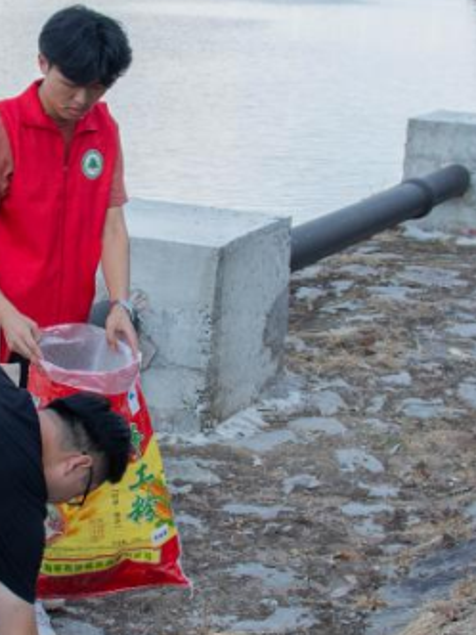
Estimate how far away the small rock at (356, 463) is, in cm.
646.1
